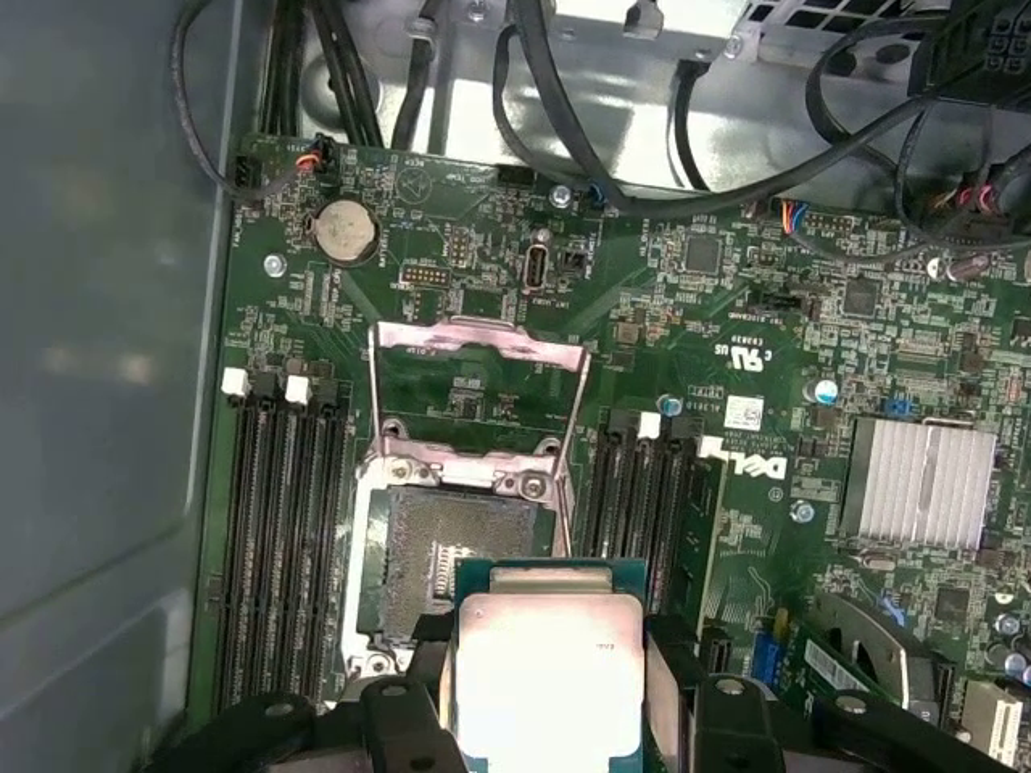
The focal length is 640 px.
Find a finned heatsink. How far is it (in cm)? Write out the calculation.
Location: (919, 483)
Edges: (849, 473), (986, 494)
Span in pixels = √((986 − 849)² + (494 − 473)²) = 139 px
Real span ≈ 4.6 cm
Distance from the camera = focal length × real span ÷ span in pixels = 640 × 4.6 ÷ 139 = 21.2 cm
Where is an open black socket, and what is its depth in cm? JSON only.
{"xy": [442, 556], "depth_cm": 22.5}
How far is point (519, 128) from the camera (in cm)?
23.3
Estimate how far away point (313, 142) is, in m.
0.200
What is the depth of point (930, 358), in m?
0.227
